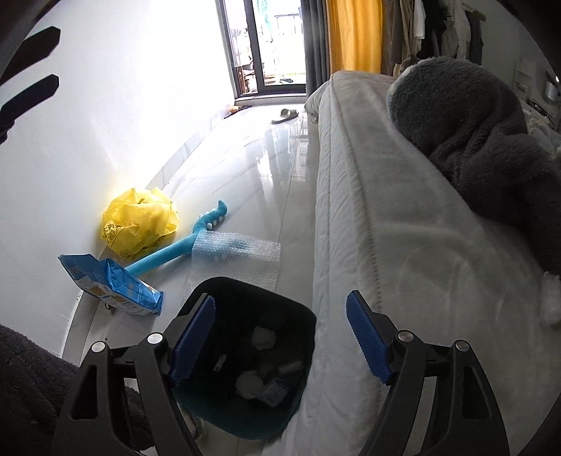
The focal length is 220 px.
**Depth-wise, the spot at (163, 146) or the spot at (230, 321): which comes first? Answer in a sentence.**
Checking the spot at (163, 146) against the spot at (230, 321), the one with less depth is the spot at (230, 321).

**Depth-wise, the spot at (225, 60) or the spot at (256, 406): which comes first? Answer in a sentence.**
Checking the spot at (225, 60) against the spot at (256, 406), the one with less depth is the spot at (256, 406).

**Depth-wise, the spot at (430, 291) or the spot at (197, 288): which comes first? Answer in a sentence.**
Checking the spot at (430, 291) against the spot at (197, 288), the one with less depth is the spot at (430, 291).

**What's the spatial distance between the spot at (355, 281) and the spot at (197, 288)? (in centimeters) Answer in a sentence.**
The distance of the spot at (355, 281) from the spot at (197, 288) is about 26.0 cm.

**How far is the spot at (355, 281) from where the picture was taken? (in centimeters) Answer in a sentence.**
The z-distance from the camera to the spot at (355, 281) is 17.1 cm.

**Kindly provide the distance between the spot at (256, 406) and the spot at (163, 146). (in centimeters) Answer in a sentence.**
distance from the spot at (256, 406) to the spot at (163, 146) is roughly 124.8 cm

